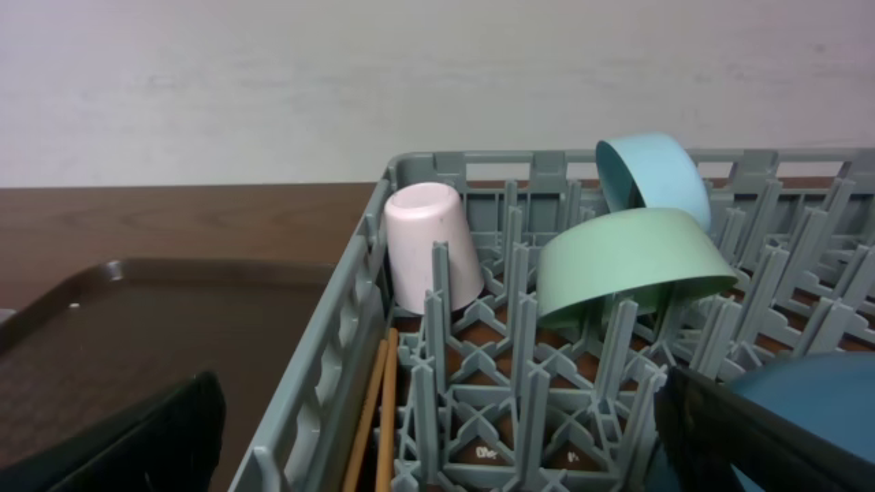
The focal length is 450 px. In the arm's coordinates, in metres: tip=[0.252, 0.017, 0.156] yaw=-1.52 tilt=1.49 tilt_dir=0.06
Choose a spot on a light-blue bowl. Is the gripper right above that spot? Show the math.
Light-blue bowl: pixel (654, 167)
Spot straight below the gripper: below the image
Offset right in the image ≈ 0.155 m
Offset up in the image ≈ 0.244 m
Image right, in the arm's axes = (cos(yaw), sin(yaw)) = (cos(-1.52), sin(-1.52)) = (0.051, -0.999)
Image up, in the arm's axes = (-sin(yaw), cos(yaw)) = (0.999, 0.051)
Move = offset right × image right + offset up × image up = 0.155 × (0.051, -0.999) + 0.244 × (0.999, 0.051) = (0.252, -0.142) m
New position = tip + move = (0.252, 0.017) + (0.252, -0.142) = (0.504, -0.125) m
Distance to move = √(0.252² + (-0.142)²) = 0.289 m
Lined up (within 0.02 m)? 0.289 ≥ 0.02, so no
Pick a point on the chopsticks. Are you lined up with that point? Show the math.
Chopsticks: pixel (387, 410)
Spot straight below the gripper: below the image
Offset right in the image ≈ -0.039 m
Offset up in the image ≈ 0.116 m
Image right, in the arm's axes = (cos(yaw), sin(yaw)) = (cos(-1.52), sin(-1.52)) = (0.051, -0.999)
Image up, in the arm's axes = (-sin(yaw), cos(yaw)) = (0.999, 0.051)
Move = offset right × image right + offset up × image up = -0.039 × (0.051, -0.999) + 0.116 × (0.999, 0.051) = (0.114, 0.045) m
New position = tip + move = (0.252, 0.017) + (0.114, 0.045) = (0.366, 0.062) m
Distance to move = √(0.114² + 0.045²) = 0.123 m
Lined up (within 0.02 m)? 0.123 ≥ 0.02, so no
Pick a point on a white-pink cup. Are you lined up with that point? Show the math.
White-pink cup: pixel (425, 245)
Spot straight below the gripper: below the image
Offset right in the image ≈ -0.014 m
Offset up in the image ≈ 0.213 m
Image right, in the arm's axes = (cos(yaw), sin(yaw)) = (cos(-1.52), sin(-1.52)) = (0.051, -0.999)
Image up, in the arm's axes = (-sin(yaw), cos(yaw)) = (0.999, 0.051)
Move = offset right × image right + offset up × image up = -0.014 × (0.051, -0.999) + 0.213 × (0.999, 0.051) = (0.212, 0.025) m
New position = tip + move = (0.252, 0.017) + (0.212, 0.025) = (0.464, 0.042) m
Distance to move = √(0.212² + 0.025²) = 0.213 m
Lined up (within 0.02 m)? 0.213 ≥ 0.02, so no
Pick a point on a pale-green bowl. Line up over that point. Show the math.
Pale-green bowl: pixel (629, 267)
Spot straight below the gripper: below the image
Offset right in the image ≈ 0.098 m
Offset up in the image ≈ 0.134 m
Image right, in the arm's axes = (cos(yaw), sin(yaw)) = (cos(-1.52), sin(-1.52)) = (0.051, -0.999)
Image up, in the arm's axes = (-sin(yaw), cos(yaw)) = (0.999, 0.051)
Move = offset right × image right + offset up × image up = 0.098 × (0.051, -0.999) + 0.134 × (0.999, 0.051) = (0.139, -0.091) m
New position = tip + move = (0.252, 0.017) + (0.139, -0.091) = (0.391, -0.074) m
Distance to move = √(0.139² + (-0.091)²) = 0.166 m
Lined up before moving (within 0.02 m)? 0.166 ≥ 0.02, so no
